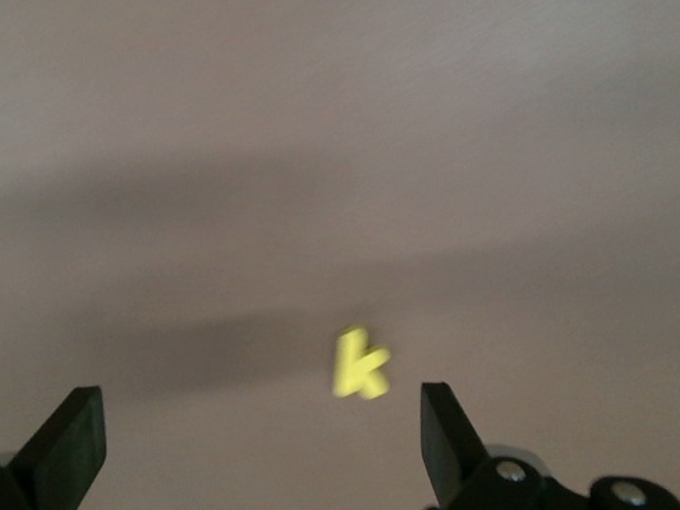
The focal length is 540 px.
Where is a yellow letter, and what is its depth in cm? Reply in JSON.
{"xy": [362, 364], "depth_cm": 26.9}
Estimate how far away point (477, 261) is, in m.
0.263
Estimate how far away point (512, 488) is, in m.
0.098
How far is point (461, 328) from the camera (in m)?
0.269
